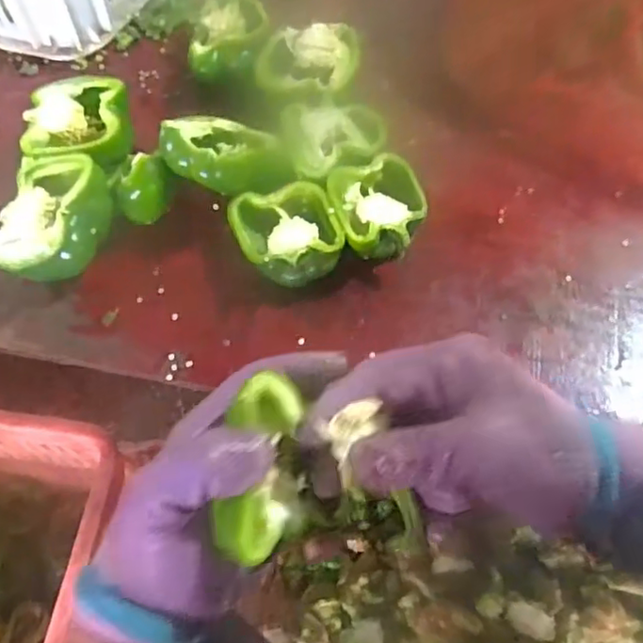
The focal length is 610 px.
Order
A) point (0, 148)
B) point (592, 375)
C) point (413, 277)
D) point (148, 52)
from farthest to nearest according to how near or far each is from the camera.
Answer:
point (148, 52) → point (0, 148) → point (413, 277) → point (592, 375)

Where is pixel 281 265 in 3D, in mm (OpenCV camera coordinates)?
(-28, -39, 424)

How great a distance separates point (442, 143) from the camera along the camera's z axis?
51.1cm

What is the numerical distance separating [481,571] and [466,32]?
1.584 feet

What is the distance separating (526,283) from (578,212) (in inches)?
3.17

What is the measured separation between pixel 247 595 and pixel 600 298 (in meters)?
0.31

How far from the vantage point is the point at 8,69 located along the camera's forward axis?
604 mm

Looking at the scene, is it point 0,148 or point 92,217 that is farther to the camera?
point 0,148

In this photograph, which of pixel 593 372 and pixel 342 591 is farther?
pixel 342 591

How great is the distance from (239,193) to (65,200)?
0.12 meters

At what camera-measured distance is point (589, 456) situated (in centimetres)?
23.9

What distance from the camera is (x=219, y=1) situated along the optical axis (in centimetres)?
55.3

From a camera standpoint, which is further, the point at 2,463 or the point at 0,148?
the point at 2,463

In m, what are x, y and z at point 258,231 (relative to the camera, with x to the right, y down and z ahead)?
(-0.045, -0.064, 0.431)

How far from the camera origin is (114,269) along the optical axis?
0.46 meters

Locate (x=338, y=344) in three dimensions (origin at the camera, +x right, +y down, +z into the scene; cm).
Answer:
(1.2, 1.5, 42.0)

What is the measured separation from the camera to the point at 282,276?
1.400ft

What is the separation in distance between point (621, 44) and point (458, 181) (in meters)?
0.16

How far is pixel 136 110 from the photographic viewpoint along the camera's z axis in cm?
56.7

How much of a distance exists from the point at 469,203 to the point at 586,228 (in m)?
0.09

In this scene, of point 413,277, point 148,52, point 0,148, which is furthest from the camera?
point 148,52

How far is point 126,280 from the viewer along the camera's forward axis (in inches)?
17.68

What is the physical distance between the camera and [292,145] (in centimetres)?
47.0
